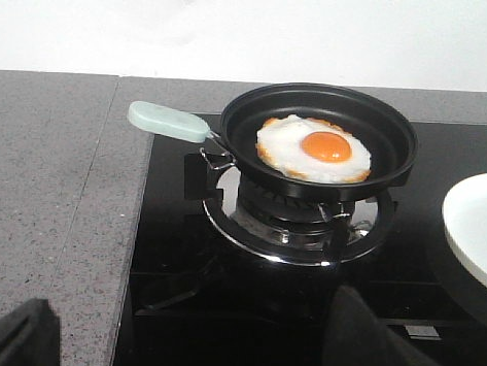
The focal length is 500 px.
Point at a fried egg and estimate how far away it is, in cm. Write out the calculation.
Position in the image: (315, 151)
Edges: (256, 140), (369, 160)
Apparent span = sqrt((369 - 256)^2 + (160 - 140)^2) = 115 px
Physical span: about 9.6 cm
Depth = focal length * physical span / apparent span = 500 * 9.6 / 115 = 41.7 cm
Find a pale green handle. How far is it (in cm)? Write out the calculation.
Position in the image: (170, 122)
Edges: (128, 112), (214, 133)
Apparent span = sqrt((214 - 128)^2 + (133 - 112)^2) = 89 px
Physical span: about 6.9 cm
Depth = focal length * physical span / apparent span = 500 * 6.9 / 89 = 38.8 cm
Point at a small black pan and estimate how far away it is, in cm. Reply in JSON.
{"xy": [391, 129], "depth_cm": 44.2}
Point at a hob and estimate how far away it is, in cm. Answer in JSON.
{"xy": [225, 361], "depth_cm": 35.3}
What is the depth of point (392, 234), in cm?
45.9
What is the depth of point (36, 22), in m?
0.650
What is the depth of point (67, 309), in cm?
38.7
